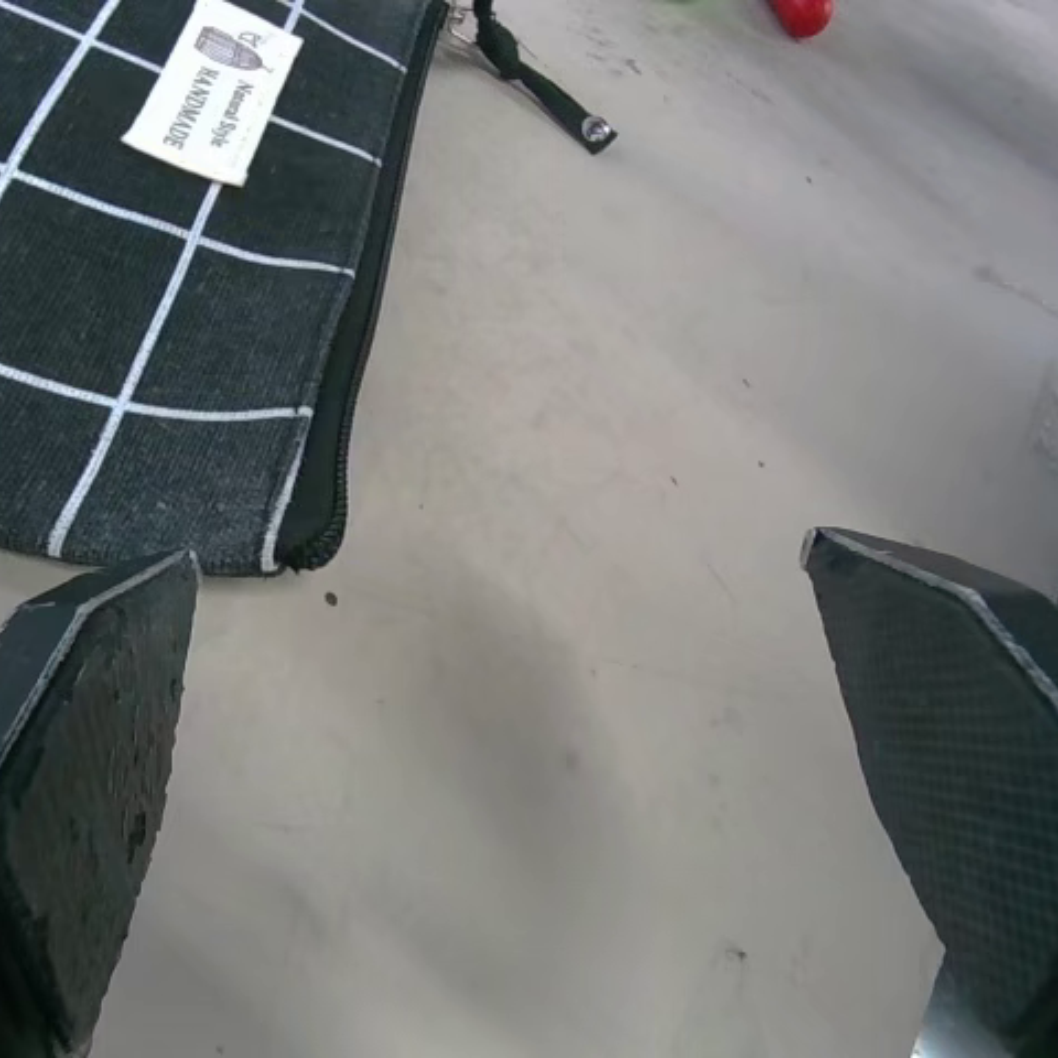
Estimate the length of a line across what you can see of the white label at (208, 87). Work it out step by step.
Physical size ≈ 2.2 cm
Edge pixels: (164, 68), (269, 114)
Apparent size = √((269 − 164)² + (114 − 68)²) = 115 px
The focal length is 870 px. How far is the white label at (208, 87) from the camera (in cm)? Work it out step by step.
Distance = focal length × physical size ÷ apparent size = 870 × 2.2 ÷ 115 = 16.6 cm
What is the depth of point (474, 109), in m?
0.210
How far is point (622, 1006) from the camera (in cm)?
11.9
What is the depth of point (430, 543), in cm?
14.6
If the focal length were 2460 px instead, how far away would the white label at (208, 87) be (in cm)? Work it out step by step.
Distance = focal length × physical size ÷ apparent size = 2460 × 2.2 ÷ 115 = 47.1 cm
